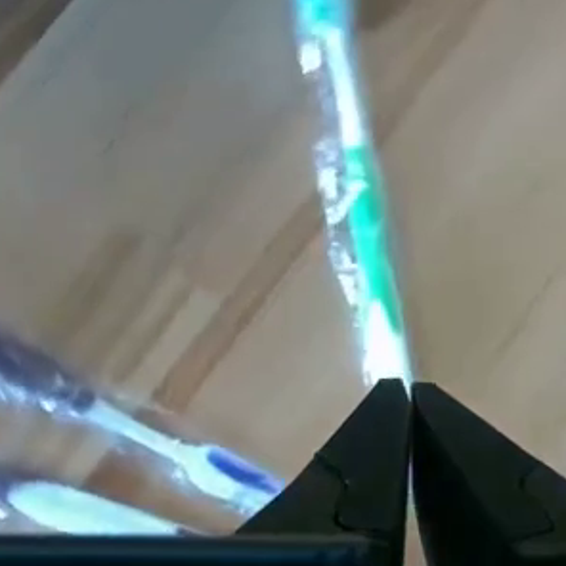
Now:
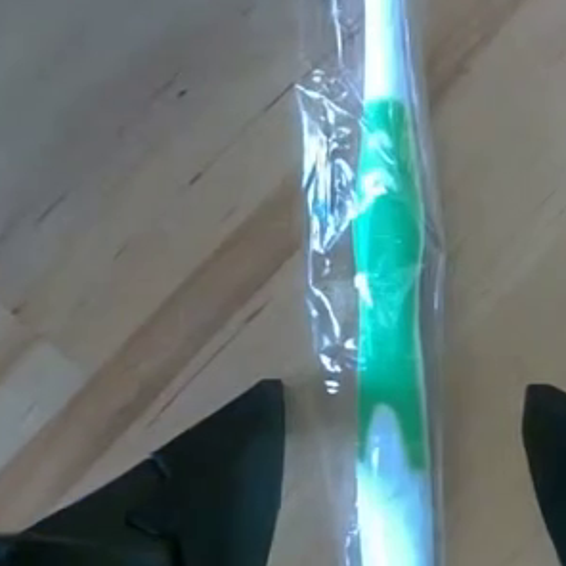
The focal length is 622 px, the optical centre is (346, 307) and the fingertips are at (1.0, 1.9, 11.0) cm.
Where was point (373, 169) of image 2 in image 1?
[355, 179]
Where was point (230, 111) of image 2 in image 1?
[283, 161]
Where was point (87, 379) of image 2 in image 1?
[221, 303]
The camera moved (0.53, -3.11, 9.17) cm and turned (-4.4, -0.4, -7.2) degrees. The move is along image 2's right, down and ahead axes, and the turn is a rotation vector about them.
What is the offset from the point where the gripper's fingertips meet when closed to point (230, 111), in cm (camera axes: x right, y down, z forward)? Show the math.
Match in image 1: (283, 161)
Lens distortion: small
Corrected for the turn = (283, 161) rotated by (4.4, 0.4, 7.2) degrees = (308, 103)
Parallax in x = 308 - 230 = 78 px
Pixels from centre = 308 - 346 = -38 px
Depth = (focal length * move right - pixels from centre * move ahead) / parallax = (622 * 0.53 - (-38) * 9.17) / 78 = (329.66 - (-348.46)) / 78 = 678.12 / 78 = 8.7 cm
Right of the camera = (x - centre x) * depth / focal length = (230 - 346) * 8.7 / 622 = -1.6 cm
Down from the camera = (y - centre y) * depth / focal length = (111 - 307) * 8.7 / 622 = -2.7 cm
From the fingertips = (right, down, depth) - fingertips = (-1.6, -2.7, 8.7) - (1.0, 1.9, 11.0) = (-2.6, -4.6, -2.3) cm
Would closing now pinch that exact spot? no
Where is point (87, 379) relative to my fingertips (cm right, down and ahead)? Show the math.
Match in image 1: (221, 303)
Lens distortion: small
Corrected for the turn = (221, 303) rotated by (4.4, 0.4, 7.2) degrees = (229, 240)
Parallax in x = 229 - 87 = 142 px
Pixels from centre = 229 - 346 = -117 px
Depth = (focal length * move right - pixels from centre * move ahead) / parallax = (622 * 0.53 - (-117) * 9.17) / 142 = (329.66 - (-1072.89)) / 142 = 1402.55 / 142 = 9.9 cm
Right of the camera = (x - centre x) * depth / focal length = (87 - 346) * 9.9 / 622 = -4.1 cm
Down from the camera = (y - centre y) * depth / focal length = (379 - 307) * 9.9 / 622 = 1.1 cm
From the fingertips = (right, down, depth) - fingertips = (-4.1, 1.1, 9.9) - (1.0, 1.9, 11.0) = (-5.1, -0.8, -1.1) cm
Would closing now pinch that exact spot? no
